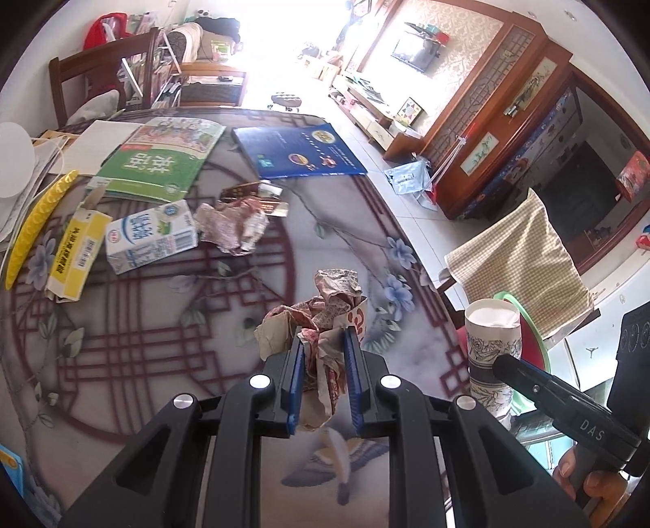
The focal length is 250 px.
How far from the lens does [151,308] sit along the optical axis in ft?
0.719

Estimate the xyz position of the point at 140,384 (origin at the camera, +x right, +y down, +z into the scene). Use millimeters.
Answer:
(-179, 107, 175)

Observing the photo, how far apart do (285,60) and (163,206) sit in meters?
5.046

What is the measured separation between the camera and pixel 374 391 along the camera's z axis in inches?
3.02

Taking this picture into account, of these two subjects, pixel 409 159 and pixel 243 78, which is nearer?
pixel 243 78

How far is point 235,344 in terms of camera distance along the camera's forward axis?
23.9cm

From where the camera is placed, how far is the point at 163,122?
1.193 ft

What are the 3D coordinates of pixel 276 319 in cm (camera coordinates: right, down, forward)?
(-2.6, 2.4, 13.1)

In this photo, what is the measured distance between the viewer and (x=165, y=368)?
195 millimetres

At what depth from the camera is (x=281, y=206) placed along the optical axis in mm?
347

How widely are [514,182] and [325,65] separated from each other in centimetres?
353.9

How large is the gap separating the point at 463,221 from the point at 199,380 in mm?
2763

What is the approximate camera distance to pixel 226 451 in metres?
0.047

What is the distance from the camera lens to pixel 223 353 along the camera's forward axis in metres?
0.229

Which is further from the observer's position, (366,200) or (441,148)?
(441,148)

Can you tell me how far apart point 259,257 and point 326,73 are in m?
4.660

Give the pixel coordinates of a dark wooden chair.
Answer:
(101, 77)

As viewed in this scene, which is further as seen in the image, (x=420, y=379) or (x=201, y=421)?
(x=420, y=379)
